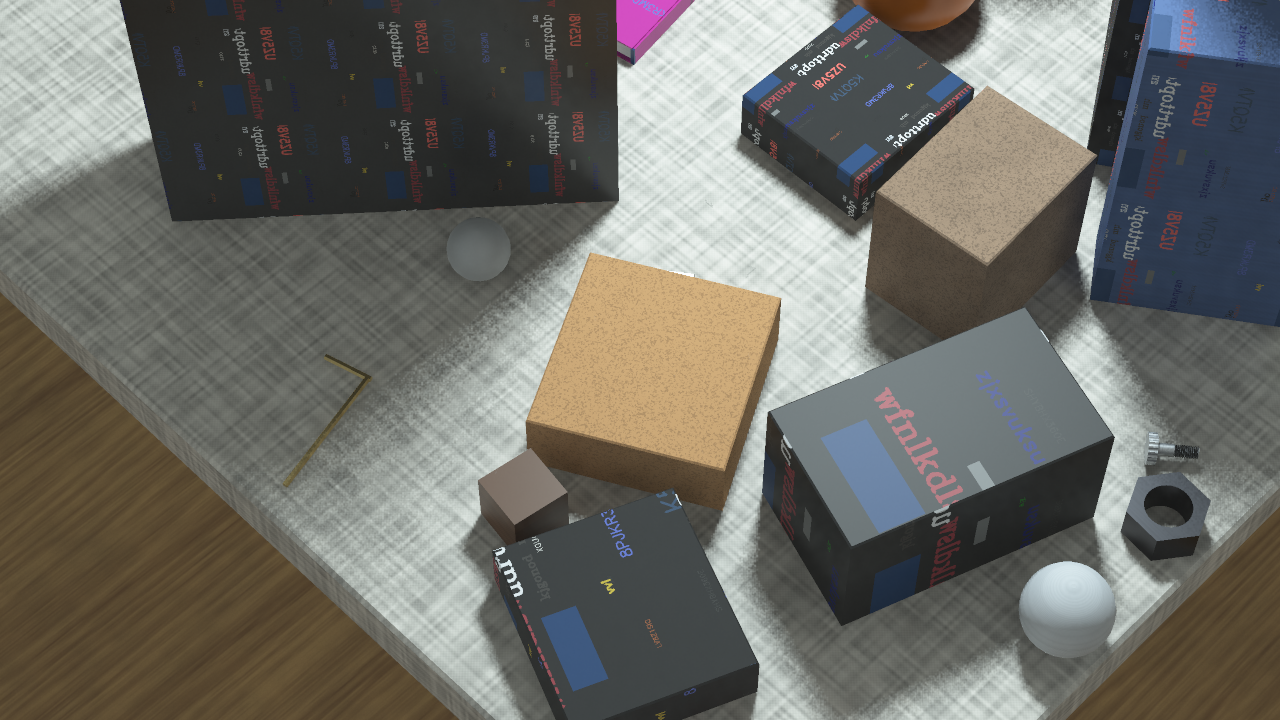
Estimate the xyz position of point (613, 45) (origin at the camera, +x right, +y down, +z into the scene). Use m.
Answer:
(-0.011, -0.136, 1.179)

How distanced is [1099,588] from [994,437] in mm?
75

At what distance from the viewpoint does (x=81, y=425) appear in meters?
1.991

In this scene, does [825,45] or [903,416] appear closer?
[903,416]

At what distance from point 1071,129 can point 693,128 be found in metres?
0.180

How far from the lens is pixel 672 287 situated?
3.942ft

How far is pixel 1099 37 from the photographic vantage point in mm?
1327

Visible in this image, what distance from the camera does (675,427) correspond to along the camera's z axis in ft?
3.807

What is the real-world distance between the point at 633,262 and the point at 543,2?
150 mm

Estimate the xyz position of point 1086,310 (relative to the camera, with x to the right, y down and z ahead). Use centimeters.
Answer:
(20.3, -2.2, 123.6)

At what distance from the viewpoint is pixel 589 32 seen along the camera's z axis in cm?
117.1

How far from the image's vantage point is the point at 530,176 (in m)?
1.251

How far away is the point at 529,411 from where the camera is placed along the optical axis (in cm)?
116.6

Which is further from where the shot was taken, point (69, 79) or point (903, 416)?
point (69, 79)

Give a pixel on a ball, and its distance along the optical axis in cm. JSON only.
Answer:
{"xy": [1067, 609], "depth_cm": 110.6}

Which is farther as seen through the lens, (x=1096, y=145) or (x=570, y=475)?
(x=1096, y=145)

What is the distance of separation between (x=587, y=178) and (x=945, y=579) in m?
0.255

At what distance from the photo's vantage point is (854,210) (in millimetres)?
1258
